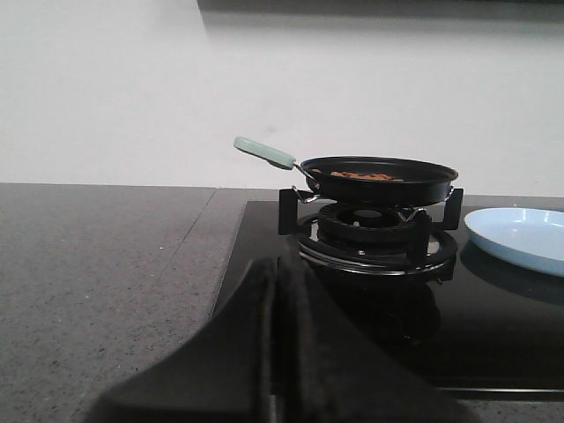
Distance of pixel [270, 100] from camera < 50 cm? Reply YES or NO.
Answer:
NO.
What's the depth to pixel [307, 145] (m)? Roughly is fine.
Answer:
0.74 m.
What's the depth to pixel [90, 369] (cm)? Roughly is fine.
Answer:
27 cm.
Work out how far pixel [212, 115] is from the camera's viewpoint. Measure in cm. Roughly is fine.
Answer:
73 cm.
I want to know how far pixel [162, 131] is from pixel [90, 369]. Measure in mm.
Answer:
516 mm.
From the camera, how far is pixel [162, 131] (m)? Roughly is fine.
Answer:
0.74 m.
